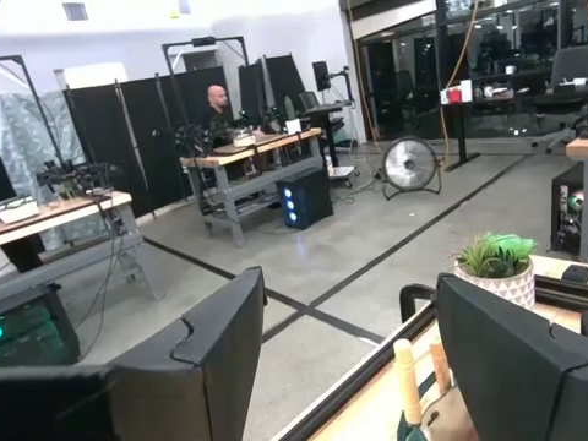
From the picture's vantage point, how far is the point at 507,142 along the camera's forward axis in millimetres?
4908

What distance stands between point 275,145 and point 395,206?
132.2 cm

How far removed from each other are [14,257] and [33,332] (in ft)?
2.001

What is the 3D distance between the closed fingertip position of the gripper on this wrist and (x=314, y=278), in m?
2.794

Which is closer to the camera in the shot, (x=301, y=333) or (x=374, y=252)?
(x=301, y=333)

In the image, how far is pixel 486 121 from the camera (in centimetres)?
494.2

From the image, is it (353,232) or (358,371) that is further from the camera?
(353,232)

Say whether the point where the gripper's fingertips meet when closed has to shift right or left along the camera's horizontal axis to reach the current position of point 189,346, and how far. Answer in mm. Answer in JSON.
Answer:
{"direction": "left", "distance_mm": 36}

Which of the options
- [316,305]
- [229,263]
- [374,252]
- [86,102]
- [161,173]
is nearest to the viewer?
[316,305]

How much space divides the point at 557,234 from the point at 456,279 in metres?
3.015

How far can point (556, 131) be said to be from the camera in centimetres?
453.1

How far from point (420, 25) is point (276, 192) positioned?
3.060m

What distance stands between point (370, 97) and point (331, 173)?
1768mm

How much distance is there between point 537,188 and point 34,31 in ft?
17.963

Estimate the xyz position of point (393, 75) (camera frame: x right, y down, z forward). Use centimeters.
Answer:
(140.6, -203.4, 548.7)

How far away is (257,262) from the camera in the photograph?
3320 mm

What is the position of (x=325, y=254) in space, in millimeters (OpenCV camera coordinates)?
(258, 274, 3209)

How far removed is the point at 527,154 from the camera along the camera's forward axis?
4.629 meters

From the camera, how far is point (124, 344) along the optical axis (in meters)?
2.559

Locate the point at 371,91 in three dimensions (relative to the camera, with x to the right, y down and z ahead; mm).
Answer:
(1157, -1907, 5809)

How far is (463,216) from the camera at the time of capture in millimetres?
3336

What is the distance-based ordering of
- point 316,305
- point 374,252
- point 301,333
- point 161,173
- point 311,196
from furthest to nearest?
point 161,173
point 311,196
point 374,252
point 316,305
point 301,333

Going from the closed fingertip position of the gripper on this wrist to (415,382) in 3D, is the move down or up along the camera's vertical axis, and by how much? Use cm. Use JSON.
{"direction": "down", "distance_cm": 14.2}

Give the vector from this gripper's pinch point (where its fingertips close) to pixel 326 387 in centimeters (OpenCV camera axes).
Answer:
(13.7, 76.9, 174.4)

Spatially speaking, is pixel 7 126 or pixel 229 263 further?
pixel 7 126

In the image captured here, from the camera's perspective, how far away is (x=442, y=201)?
3.775 meters

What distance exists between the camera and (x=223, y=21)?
201.85 inches
